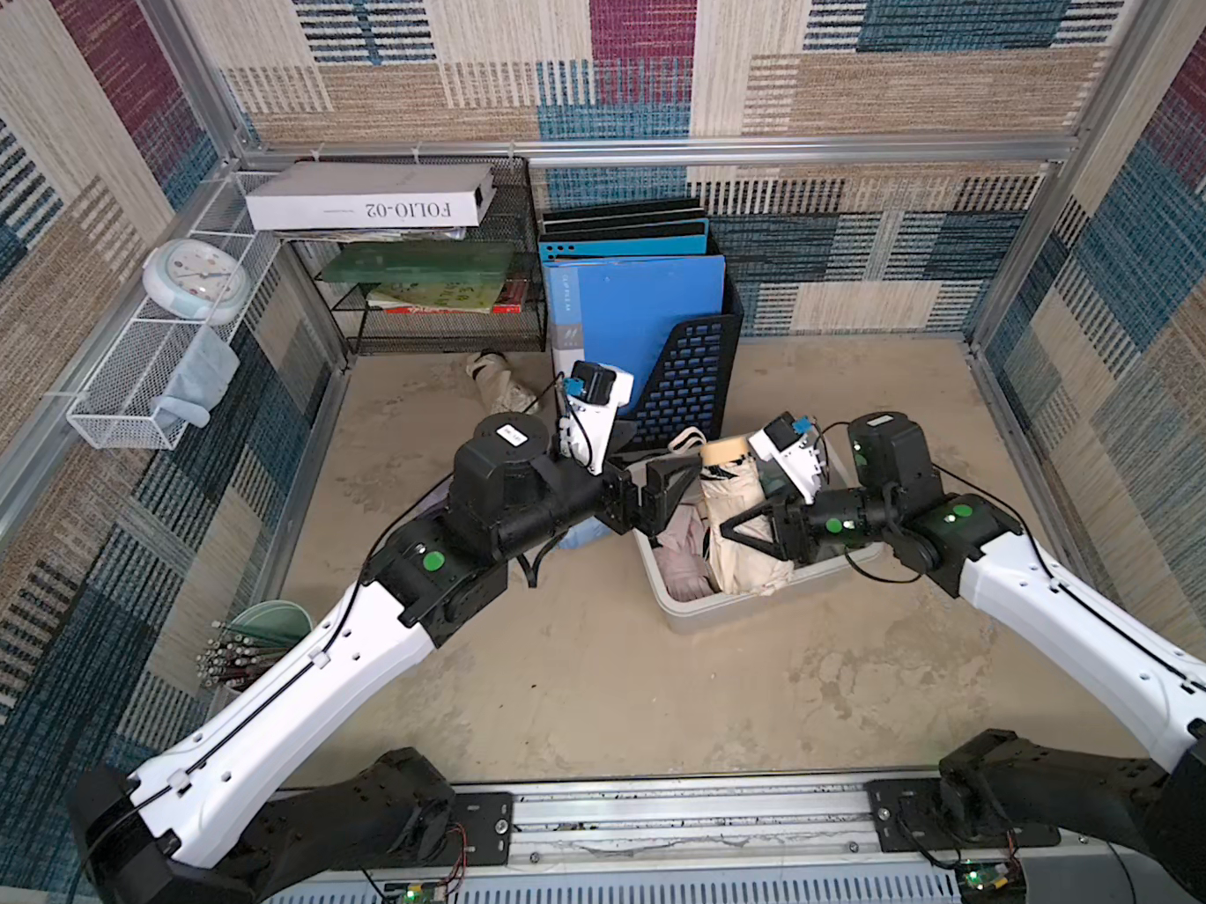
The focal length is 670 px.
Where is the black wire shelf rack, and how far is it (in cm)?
(480, 288), 104.0 cm
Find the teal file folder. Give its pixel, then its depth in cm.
(688, 237), 96.3 cm
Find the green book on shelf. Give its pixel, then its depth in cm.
(371, 263), 99.4 cm
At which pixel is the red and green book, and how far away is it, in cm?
(508, 297), 103.9 cm
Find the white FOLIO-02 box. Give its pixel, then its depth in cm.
(442, 196), 80.5 cm
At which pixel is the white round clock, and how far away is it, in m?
(203, 282), 0.766 m
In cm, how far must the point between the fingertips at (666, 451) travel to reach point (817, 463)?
16.1
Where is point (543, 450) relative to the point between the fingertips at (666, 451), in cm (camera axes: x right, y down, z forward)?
-9.9, -1.2, -17.1
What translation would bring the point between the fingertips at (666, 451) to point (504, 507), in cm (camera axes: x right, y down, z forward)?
-13.0, 3.3, -15.6
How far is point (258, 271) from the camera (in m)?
0.851
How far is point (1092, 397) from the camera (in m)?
0.978
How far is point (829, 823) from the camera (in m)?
0.767
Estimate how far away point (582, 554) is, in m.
0.961
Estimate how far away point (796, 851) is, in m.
0.742
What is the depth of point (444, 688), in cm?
85.6
